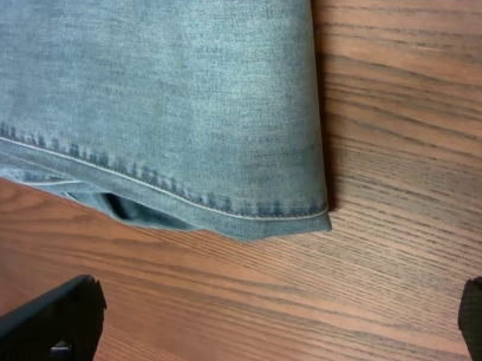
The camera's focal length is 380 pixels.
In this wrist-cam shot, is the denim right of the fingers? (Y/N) N
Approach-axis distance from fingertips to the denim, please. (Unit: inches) 6.4 in
